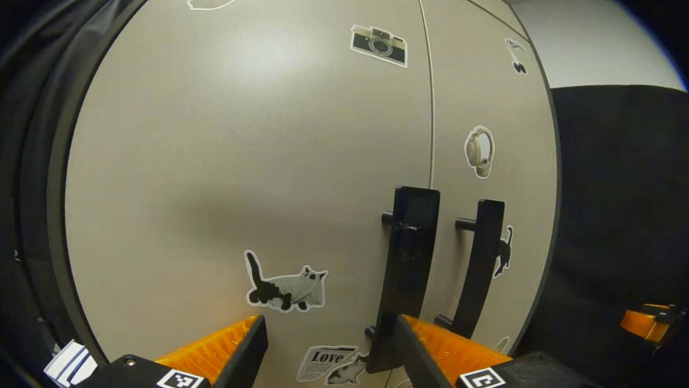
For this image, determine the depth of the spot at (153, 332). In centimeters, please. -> ~10.4cm
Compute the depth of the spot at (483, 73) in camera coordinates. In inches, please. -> ~8.2in
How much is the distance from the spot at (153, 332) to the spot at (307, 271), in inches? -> ~4.5in
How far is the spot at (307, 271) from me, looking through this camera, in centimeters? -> ~14.2cm
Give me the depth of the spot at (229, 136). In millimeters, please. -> ~125mm
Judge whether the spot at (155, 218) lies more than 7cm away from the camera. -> yes
